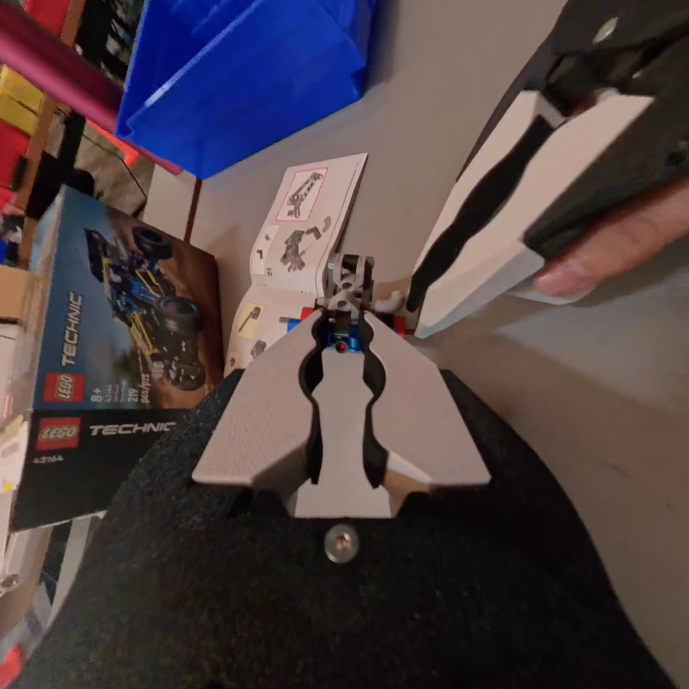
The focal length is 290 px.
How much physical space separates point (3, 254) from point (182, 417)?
4.845 feet

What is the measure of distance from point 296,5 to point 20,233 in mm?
1533

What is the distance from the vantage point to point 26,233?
1105 millimetres

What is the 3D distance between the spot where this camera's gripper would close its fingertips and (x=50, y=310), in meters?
0.217

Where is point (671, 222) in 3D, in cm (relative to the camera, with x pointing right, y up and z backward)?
(9.6, 3.6, -8.5)

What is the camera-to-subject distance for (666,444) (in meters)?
0.132

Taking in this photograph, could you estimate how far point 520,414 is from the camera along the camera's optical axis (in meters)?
0.164

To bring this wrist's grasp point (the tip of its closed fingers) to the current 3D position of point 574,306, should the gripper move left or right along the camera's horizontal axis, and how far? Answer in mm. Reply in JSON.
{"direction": "right", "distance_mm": 127}

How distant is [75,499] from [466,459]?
24.8 centimetres

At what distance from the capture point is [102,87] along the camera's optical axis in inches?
14.42

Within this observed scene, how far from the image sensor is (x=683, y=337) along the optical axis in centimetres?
13.5

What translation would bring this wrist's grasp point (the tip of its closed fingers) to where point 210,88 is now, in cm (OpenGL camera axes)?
(-12.5, 22.5, -11.8)

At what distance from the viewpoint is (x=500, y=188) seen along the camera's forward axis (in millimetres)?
127

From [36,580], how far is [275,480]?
390 millimetres

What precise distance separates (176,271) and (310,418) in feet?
0.969

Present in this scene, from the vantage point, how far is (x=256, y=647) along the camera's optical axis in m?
0.039

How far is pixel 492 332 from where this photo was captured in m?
0.179

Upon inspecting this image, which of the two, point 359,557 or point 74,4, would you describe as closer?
point 359,557

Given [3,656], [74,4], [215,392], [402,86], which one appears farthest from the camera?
[3,656]

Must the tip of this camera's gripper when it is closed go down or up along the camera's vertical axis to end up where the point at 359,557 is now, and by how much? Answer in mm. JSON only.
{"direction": "down", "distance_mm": 50}

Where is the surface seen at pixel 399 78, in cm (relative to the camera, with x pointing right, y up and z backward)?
(4.8, 23.5, -25.6)

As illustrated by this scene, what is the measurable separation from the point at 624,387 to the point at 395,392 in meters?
0.135

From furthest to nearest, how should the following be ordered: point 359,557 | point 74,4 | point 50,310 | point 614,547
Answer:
1. point 74,4
2. point 50,310
3. point 614,547
4. point 359,557

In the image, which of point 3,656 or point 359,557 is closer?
point 359,557

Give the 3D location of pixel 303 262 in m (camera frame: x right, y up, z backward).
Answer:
(-0.037, 0.074, -0.262)

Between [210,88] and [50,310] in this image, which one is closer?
[50,310]

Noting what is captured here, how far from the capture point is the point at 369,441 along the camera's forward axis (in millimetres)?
76
